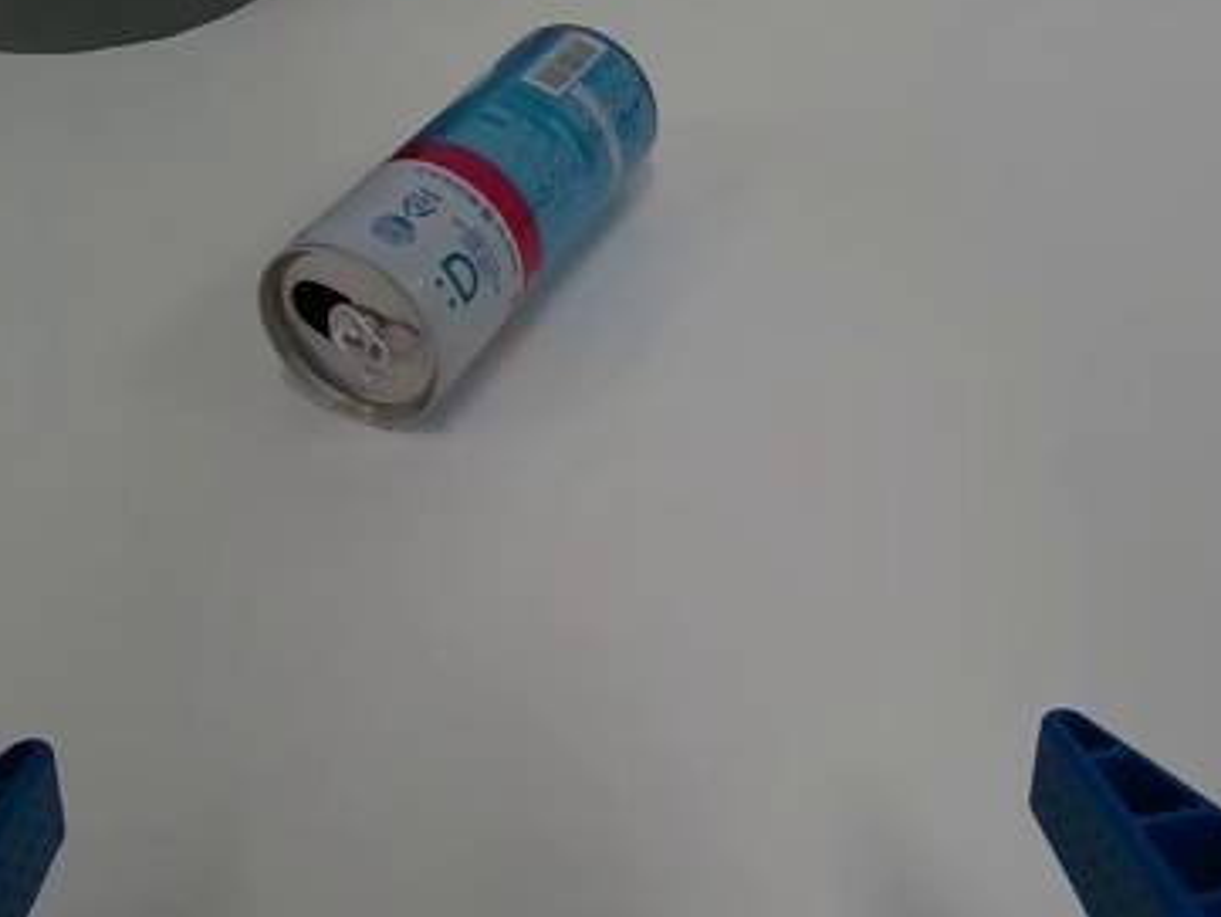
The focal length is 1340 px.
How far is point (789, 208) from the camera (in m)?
0.407
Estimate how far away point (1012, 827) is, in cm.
24.3
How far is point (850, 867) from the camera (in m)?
0.238
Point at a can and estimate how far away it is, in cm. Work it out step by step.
Location: (468, 214)
Opposite edges: (396, 152), (539, 296)
Size in pixels = sqrt((539 - 396)**2 + (296 - 152)**2) = 203 px
True size ~ 5.3 cm
Depth = focal length * true size / size in pixels = 1340 * 5.3 / 203 = 35.0 cm
